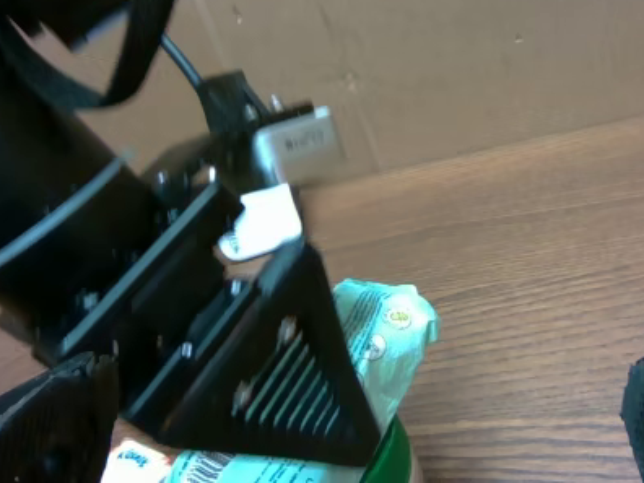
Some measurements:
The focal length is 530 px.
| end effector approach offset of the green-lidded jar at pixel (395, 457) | 7.4 centimetres |
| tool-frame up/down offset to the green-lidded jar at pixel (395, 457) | down by 11.3 centimetres |
